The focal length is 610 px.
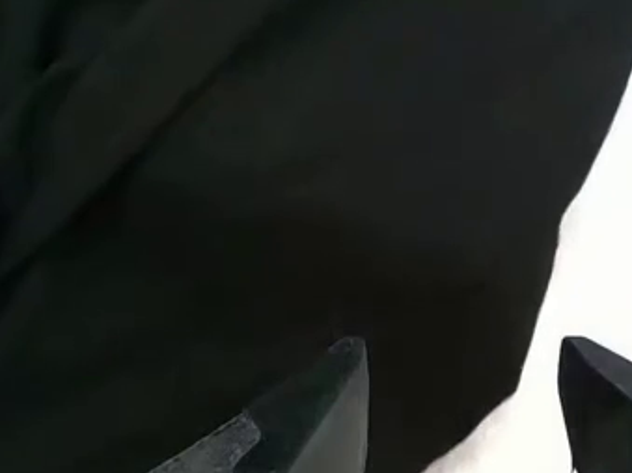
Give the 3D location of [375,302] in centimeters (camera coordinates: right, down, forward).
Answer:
(2.5, 2.7, 24.2)

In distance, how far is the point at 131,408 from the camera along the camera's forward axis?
220 millimetres

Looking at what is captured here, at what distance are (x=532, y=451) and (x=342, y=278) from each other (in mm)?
105

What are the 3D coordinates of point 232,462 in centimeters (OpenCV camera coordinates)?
(-0.9, 2.4, 6.4)

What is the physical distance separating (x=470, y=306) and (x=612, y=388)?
6.83 inches

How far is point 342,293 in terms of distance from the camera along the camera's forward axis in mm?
241

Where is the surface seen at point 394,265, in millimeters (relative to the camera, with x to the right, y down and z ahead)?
(32, 12, 243)

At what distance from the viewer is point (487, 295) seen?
0.821 ft

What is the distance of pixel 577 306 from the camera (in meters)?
0.267

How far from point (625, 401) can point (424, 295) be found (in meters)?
0.172

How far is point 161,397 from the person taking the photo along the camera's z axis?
22.3 cm

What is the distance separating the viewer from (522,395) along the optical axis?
245 millimetres

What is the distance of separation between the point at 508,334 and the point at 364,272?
7.0cm

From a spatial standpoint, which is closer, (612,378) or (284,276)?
(612,378)

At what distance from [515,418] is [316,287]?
0.099m

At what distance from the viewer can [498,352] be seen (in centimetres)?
25.0

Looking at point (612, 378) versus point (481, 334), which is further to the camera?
point (481, 334)

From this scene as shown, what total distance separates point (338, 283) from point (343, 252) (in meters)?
0.013

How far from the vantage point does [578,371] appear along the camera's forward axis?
89mm

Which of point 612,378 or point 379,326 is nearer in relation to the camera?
point 612,378

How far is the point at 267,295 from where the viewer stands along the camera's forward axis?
0.239 meters
